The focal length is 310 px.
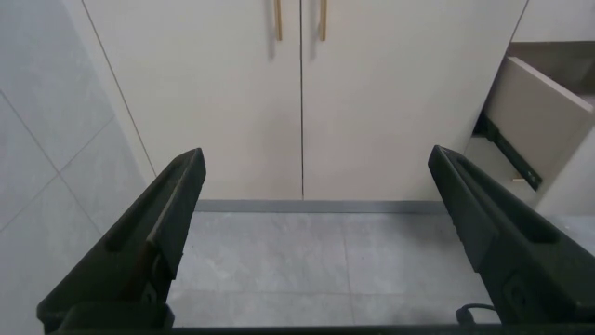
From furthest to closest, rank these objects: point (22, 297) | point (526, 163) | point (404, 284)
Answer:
point (404, 284)
point (526, 163)
point (22, 297)

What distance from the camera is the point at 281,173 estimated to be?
33.99 inches

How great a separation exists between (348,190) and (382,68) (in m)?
0.382

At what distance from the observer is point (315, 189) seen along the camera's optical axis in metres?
0.907

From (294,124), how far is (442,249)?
0.611m

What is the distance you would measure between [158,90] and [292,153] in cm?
36.0

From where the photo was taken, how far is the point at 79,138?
605mm

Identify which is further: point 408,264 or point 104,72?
point 408,264

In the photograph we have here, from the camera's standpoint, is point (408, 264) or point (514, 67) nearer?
point (514, 67)

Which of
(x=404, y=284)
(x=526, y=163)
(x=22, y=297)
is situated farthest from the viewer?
(x=404, y=284)

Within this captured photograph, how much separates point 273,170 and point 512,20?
0.641m

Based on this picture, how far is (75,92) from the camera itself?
23.39 inches

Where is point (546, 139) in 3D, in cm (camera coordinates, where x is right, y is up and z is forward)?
(47.5, 5.7, 56.5)

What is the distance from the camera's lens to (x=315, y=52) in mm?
635

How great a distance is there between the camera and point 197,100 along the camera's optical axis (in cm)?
70.8

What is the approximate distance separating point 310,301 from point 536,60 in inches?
30.99

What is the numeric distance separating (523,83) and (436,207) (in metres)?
0.497

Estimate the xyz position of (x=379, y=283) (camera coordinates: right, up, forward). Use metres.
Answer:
(0.232, -0.324, 0.848)

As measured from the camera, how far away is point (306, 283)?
84.9 centimetres

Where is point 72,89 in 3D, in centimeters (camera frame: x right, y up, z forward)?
(-44.8, 15.8, 58.6)

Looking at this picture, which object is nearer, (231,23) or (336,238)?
(231,23)

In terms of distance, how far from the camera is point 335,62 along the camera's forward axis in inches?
25.59

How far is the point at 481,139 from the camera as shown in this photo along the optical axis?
0.766 meters
